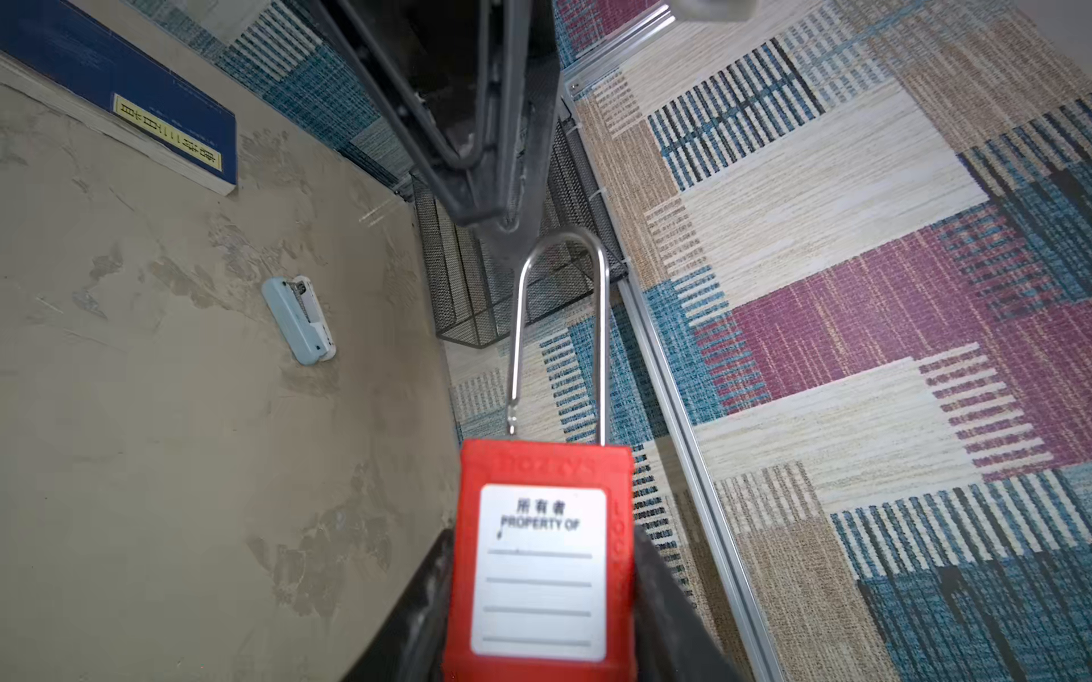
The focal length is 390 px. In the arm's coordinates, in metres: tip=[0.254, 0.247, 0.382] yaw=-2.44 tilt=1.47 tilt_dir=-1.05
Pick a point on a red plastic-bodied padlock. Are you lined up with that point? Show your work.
Red plastic-bodied padlock: at (540, 621)
Going straight down, the gripper lands: left of the image
Gap right in the image ≈ -0.009 m (as if seen from straight overhead; perspective puts the point's pixel right of the landing spot)
Gap up in the image ≈ -0.016 m
Image right, in the arm's axes = (cos(yaw), sin(yaw)) = (cos(-2.44), sin(-2.44)) = (-0.764, -0.645)
Image up, in the arm's axes = (-sin(yaw), cos(yaw)) = (0.645, -0.764)
Move = gap right × image right + gap up × image up = -0.009 × (-0.764, -0.645) + (-0.016) × (0.645, -0.764) = (-0.003, 0.018) m
Goal = tip + move = (0.254, 0.247) + (-0.003, 0.018) = (0.251, 0.265) m
Length of the move = √((-0.003)² + 0.018²) = 0.018 m
Lined up (within 0.02 m)? 0.018 < 0.02, so yes
